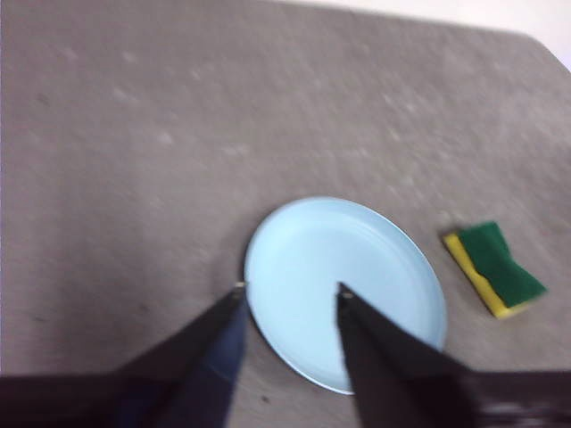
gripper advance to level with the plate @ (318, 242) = 27 centimeters.
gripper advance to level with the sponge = 31 centimeters.
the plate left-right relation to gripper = Right.
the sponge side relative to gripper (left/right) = Right.
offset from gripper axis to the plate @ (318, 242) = Right: 3 centimeters and down: 11 centimeters.
